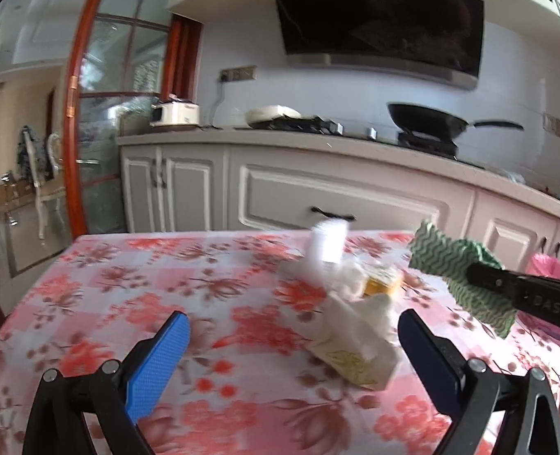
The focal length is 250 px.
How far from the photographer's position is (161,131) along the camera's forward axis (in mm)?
1199

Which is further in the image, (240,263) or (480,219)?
(480,219)

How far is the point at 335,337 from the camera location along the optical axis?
21.0 centimetres

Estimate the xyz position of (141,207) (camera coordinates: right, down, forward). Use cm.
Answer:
(-69.9, -10.8, 113.6)

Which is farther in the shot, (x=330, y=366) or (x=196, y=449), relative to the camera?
(x=330, y=366)

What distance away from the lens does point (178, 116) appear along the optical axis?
119.9 centimetres

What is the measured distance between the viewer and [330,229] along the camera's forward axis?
1.066ft

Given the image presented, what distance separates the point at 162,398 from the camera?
161 mm

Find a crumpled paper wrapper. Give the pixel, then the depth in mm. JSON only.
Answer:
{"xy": [353, 342], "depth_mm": 193}

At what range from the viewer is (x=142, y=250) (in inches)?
15.80

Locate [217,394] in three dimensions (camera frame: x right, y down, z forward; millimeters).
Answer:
(-55, 139, 175)

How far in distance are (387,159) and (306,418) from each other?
561 mm

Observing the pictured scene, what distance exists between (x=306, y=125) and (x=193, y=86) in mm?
1079

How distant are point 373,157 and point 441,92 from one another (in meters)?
0.73

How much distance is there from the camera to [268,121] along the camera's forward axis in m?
0.95

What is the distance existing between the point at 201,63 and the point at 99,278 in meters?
1.63

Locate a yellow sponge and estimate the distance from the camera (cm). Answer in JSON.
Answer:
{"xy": [382, 284], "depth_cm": 30.2}

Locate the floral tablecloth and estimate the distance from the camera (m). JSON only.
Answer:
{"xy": [131, 301], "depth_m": 0.274}

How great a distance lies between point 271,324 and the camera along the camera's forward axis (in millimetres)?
266

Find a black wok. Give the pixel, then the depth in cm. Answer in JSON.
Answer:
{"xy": [427, 122], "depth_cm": 65.9}

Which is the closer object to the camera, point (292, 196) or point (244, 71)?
point (292, 196)
